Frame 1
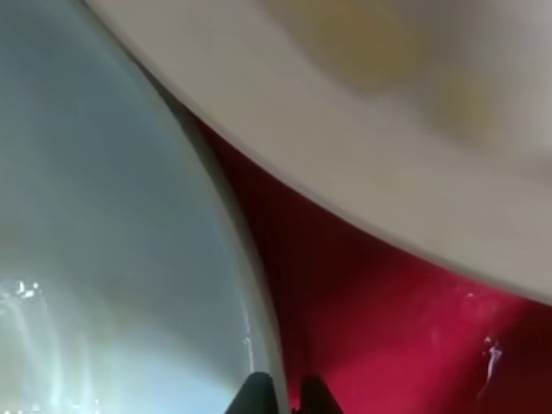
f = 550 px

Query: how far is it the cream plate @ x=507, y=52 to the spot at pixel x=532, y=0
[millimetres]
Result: 7
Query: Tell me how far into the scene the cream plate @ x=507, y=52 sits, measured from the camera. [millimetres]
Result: 76
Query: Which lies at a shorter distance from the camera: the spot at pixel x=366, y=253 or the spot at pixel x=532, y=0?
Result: spot at pixel x=532, y=0
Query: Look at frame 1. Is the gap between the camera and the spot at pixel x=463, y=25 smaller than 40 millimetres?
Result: nope
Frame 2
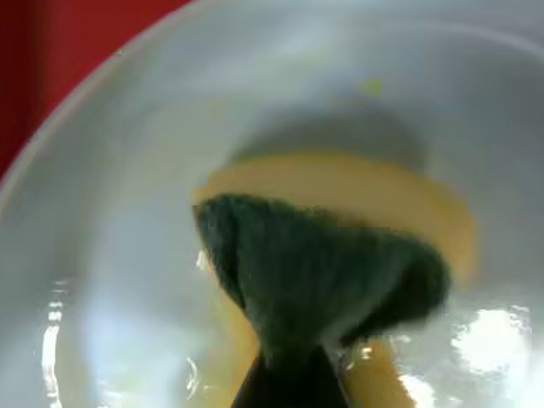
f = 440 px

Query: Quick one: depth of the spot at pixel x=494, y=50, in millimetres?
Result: 99
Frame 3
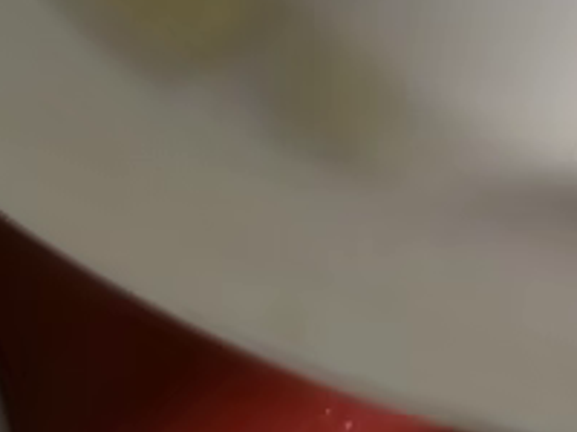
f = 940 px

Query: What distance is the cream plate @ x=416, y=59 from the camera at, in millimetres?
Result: 83
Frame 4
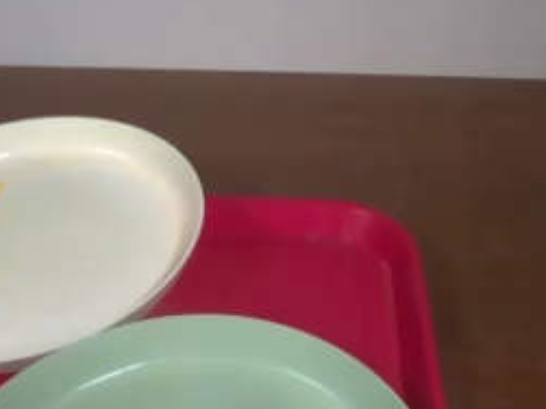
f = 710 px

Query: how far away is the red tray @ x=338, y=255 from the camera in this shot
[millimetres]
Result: 400
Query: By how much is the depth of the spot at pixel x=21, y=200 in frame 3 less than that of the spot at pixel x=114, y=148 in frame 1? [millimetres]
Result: 21
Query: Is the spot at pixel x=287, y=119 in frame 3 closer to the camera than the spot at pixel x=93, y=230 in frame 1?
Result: yep
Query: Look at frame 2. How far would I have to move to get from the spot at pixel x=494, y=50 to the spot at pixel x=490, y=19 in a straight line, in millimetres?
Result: 7
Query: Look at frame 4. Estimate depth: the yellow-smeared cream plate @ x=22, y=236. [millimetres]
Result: 399
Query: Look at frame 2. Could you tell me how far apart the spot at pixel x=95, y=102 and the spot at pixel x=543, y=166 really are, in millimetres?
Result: 107
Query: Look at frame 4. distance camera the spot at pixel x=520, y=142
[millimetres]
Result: 514
